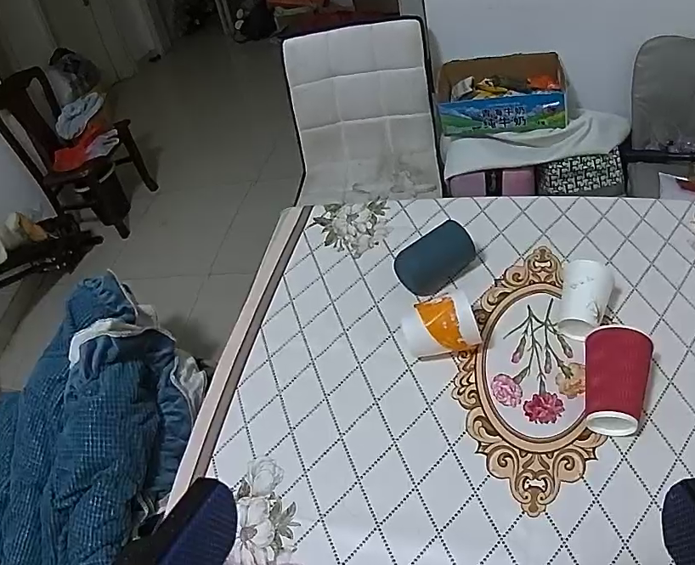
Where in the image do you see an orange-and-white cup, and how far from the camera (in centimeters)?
(441,325), 62.6 centimeters

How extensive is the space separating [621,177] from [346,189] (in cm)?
79.5

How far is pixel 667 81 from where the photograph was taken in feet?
3.94

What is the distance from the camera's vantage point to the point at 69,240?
7.794ft

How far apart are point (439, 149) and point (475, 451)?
1.11 m

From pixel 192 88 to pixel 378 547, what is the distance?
12.756 feet

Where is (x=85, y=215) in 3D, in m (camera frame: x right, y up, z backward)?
(-1.495, 0.396, -2.651)

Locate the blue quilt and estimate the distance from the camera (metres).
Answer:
(61, 474), 1.001 metres

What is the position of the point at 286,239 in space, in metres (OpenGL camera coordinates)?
(-0.108, 0.076, -0.911)

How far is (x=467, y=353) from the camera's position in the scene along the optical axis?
0.66 m

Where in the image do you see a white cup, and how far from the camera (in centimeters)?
[585, 300], 60.5 centimeters

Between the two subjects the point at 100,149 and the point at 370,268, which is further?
the point at 100,149

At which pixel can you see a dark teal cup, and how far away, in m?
(435, 257), 0.722 m

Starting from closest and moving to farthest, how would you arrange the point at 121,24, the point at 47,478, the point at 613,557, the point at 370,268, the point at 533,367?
the point at 613,557 < the point at 533,367 < the point at 370,268 < the point at 47,478 < the point at 121,24

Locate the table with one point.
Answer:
(358,516)

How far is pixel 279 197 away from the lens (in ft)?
7.74

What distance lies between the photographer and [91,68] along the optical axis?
3577 millimetres

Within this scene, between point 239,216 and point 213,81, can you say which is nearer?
point 239,216

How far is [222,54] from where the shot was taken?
4.18m

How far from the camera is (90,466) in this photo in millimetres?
991

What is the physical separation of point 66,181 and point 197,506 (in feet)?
8.71

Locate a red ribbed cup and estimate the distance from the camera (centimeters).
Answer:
(615, 379), 51.2 centimeters

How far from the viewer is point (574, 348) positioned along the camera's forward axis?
617mm
